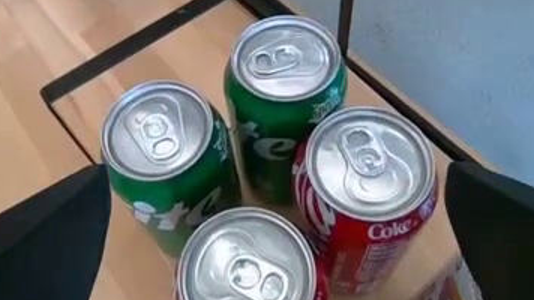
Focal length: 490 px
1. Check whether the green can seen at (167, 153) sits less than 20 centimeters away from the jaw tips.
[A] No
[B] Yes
[B]
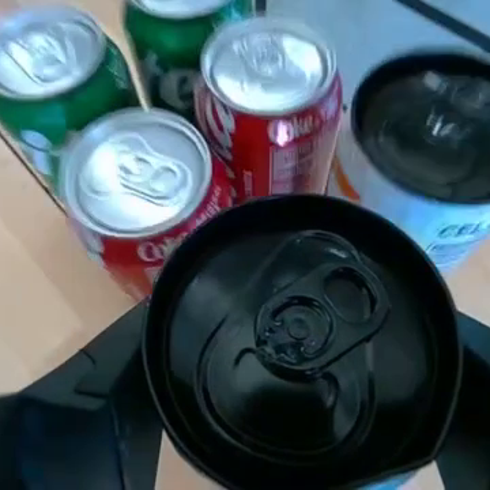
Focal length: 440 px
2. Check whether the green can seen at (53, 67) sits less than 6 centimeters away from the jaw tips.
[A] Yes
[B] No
[B]
